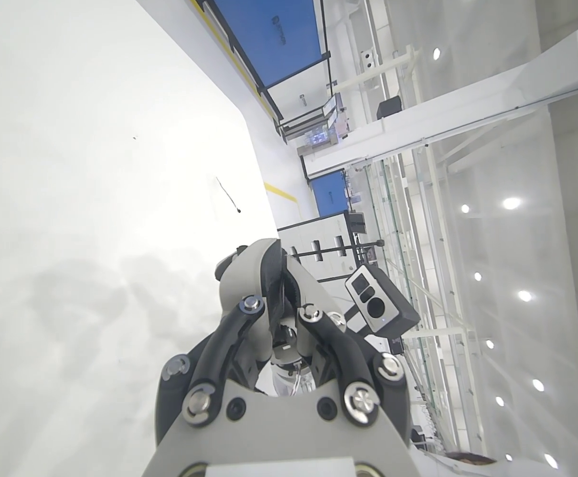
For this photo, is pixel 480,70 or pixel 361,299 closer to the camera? Pixel 361,299.
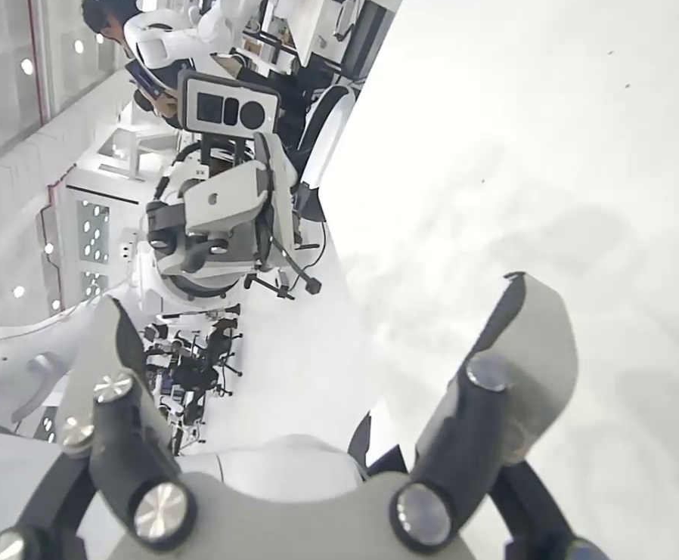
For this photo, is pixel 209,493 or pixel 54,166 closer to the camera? Pixel 209,493.
